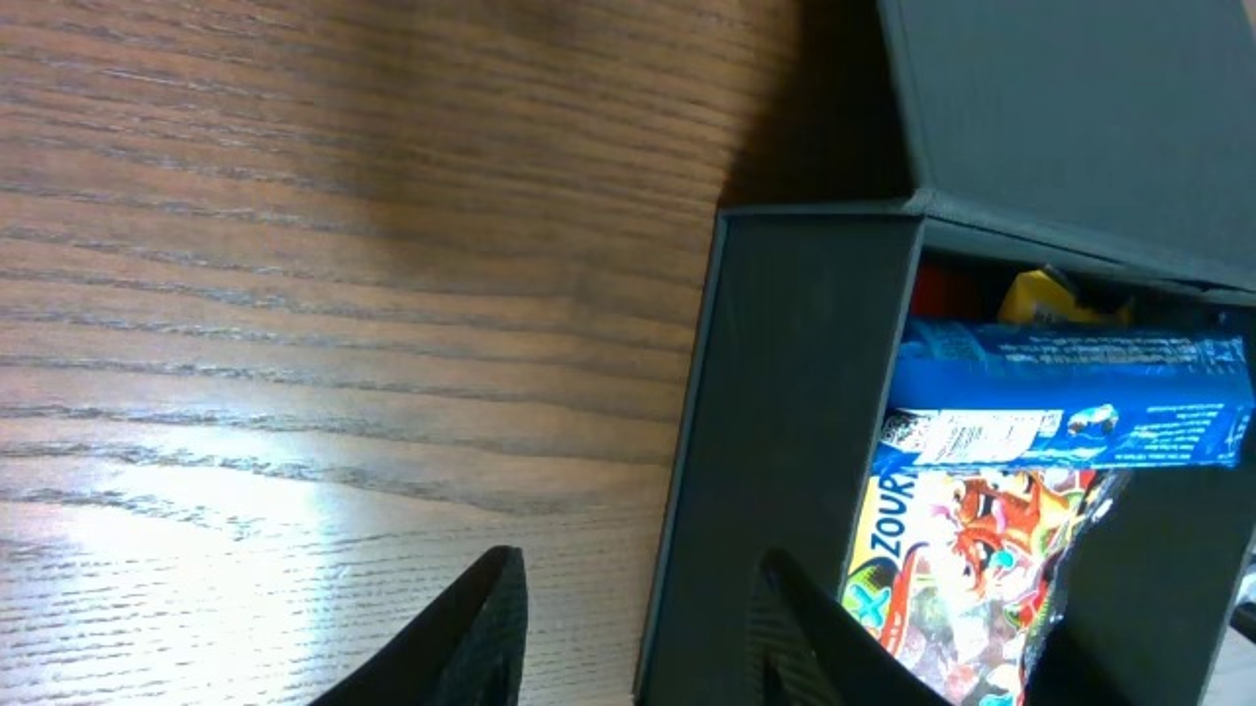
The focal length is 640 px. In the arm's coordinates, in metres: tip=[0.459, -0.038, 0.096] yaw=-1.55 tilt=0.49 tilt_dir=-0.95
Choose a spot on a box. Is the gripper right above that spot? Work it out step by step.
Box: at (1074, 100)
Going straight down, the gripper lands at: (487, 405)
Gap right in the picture ≈ 0.148 m
Gap up in the picture ≈ 0.088 m
Picture right, in the arm's axes = (cos(yaw), sin(yaw)) = (cos(-1.55), sin(-1.55)) = (0.021, -1.000)
Picture up, in the arm's axes = (-sin(yaw), cos(yaw)) = (1.000, 0.021)
Move = gap right × picture right + gap up × picture up = 0.148 × (0.021, -1.000) + 0.088 × (1.000, 0.021) = (0.091, -0.146) m
Goal = tip + move = (0.459, -0.038) + (0.091, -0.146) = (0.550, -0.184) m
Length of the move = √(0.091² + (-0.146)²) = 0.172 m
Lined up (within 0.02 m)? 0.172 ≥ 0.02, so no
